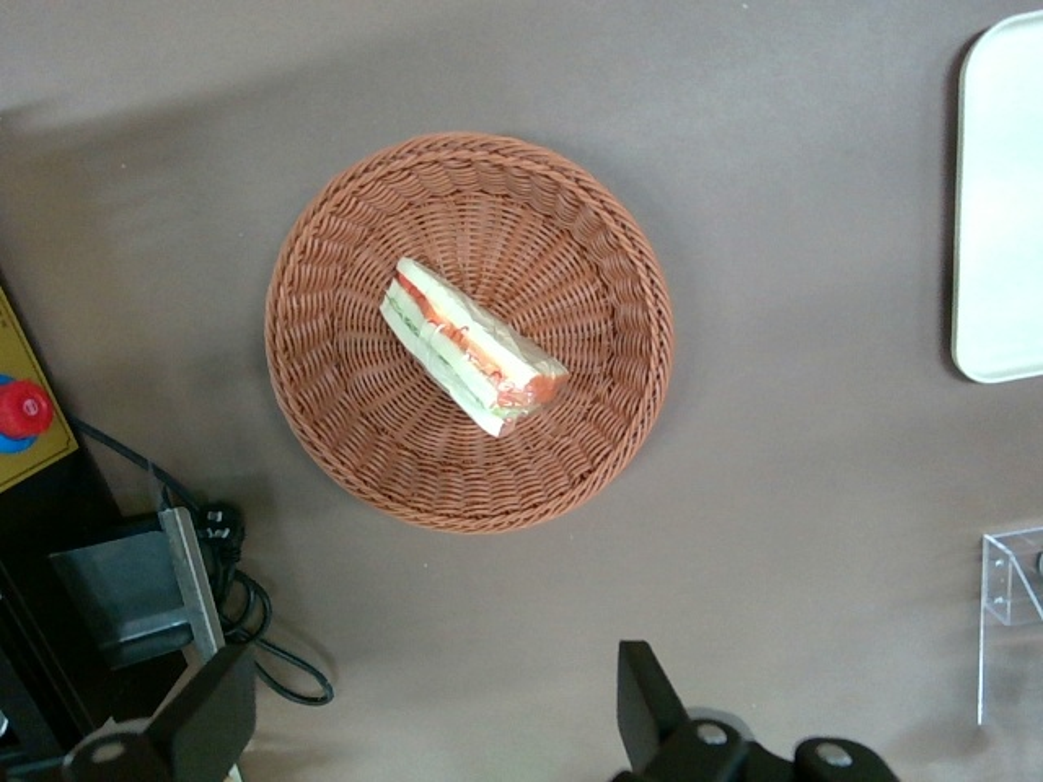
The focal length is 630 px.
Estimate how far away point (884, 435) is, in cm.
53.4
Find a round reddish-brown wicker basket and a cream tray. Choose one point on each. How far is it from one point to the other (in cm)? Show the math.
Round reddish-brown wicker basket: at (326, 409), depth ~ 49.0 cm
Cream tray: at (1004, 245), depth ~ 48.3 cm
Difference in the image plane ~ 53.7 cm
Depth difference = 49.0 - 48.3 = 0.7 cm
Total distance = sqrt(difference in the image plane**2 + depth difference**2) = sqrt(53.7**2 + 0.7**2) = 53.7 cm
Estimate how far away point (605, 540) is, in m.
0.563
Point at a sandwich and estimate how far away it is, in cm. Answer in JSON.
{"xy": [473, 349], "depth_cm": 40.8}
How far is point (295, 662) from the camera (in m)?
0.598
